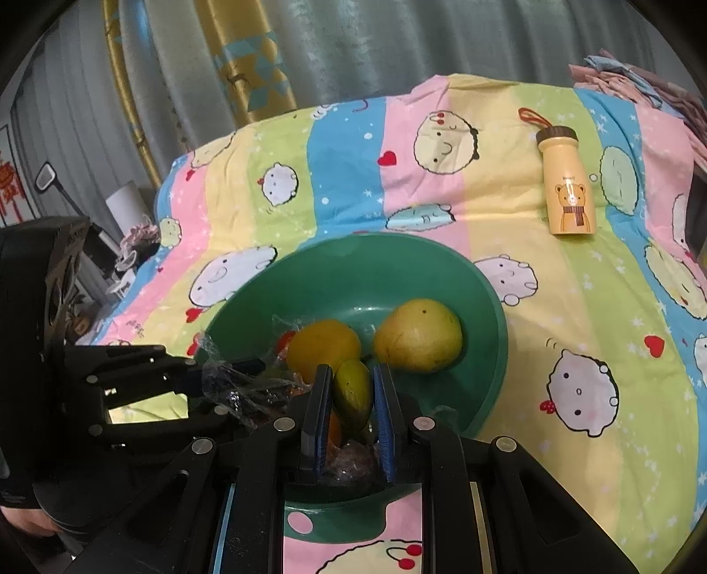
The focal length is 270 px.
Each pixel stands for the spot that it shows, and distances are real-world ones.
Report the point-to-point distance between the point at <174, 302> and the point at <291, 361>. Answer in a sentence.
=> The estimated distance from the point at <291, 361> to the point at <174, 302> is 33 cm.
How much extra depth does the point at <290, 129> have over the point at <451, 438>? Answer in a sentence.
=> The front-to-back separation from the point at <451, 438> back to the point at <290, 129> is 32 cm.
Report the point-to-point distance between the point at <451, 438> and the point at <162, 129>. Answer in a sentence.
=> Going straight from the point at <451, 438> to the point at <162, 129> covers 119 cm.
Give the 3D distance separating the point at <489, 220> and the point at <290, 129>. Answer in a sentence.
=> The 3D distance between the point at <489, 220> and the point at <290, 129> comes to 36 cm.
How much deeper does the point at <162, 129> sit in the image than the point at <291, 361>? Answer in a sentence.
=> The depth of the point at <162, 129> exceeds that of the point at <291, 361> by 49 cm.
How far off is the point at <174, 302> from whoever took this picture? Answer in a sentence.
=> The z-distance from the camera to the point at <174, 302> is 39 cm.
